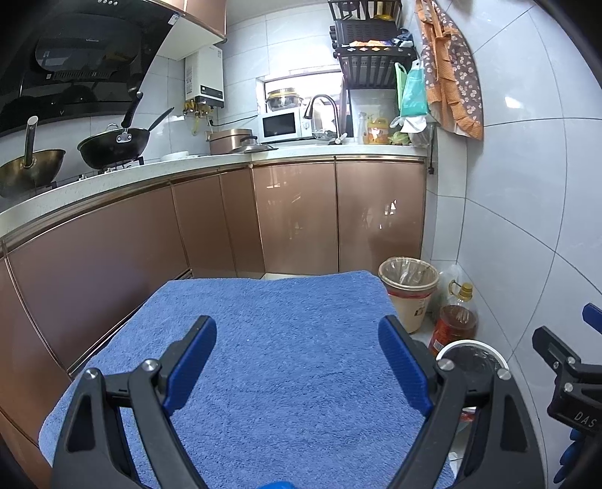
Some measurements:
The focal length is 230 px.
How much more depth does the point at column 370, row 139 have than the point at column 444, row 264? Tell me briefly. 0.455 metres more distance.
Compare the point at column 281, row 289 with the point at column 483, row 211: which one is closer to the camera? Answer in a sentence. That would be the point at column 281, row 289.
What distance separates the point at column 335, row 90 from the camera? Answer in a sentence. I'd say 1.421 metres.
